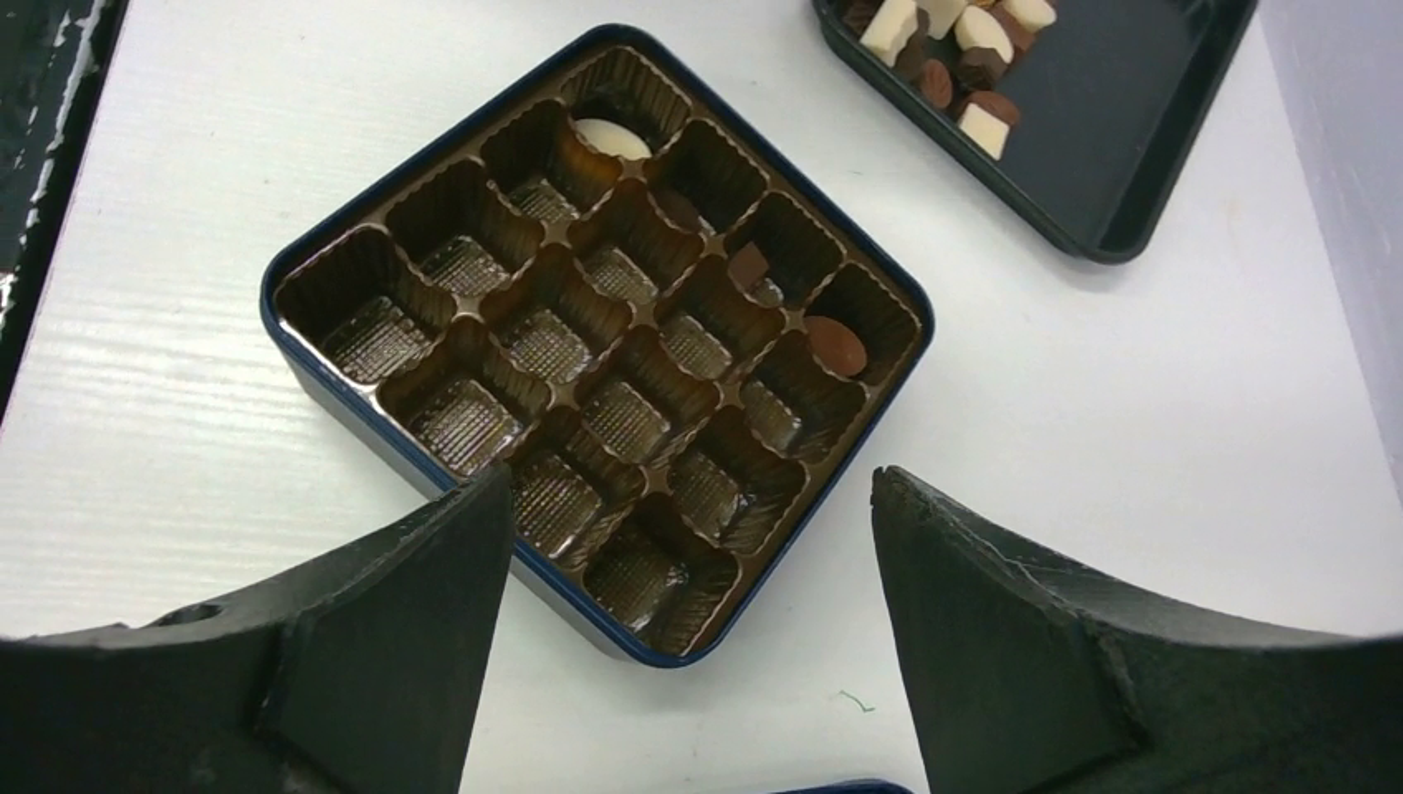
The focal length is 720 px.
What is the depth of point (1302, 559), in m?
0.399
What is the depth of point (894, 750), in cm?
29.3
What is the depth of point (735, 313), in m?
0.297
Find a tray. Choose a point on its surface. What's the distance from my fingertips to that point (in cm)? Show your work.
Where the fingertips would meet: at (690, 480), depth ≈ 15.0 cm
Tray: at (513, 321), depth ≈ 28.5 cm
Forward = object depth - fingertip depth = 28.5 - 15.0 = 13.5 cm
Right of the fingertips ≈ -7.2 cm
Down from the fingertips ≈ -4.8 cm
Distance = √(forward² + right² + down²) = √(13.5² + (-7.2)² + (-4.8)²) = 16.0 cm
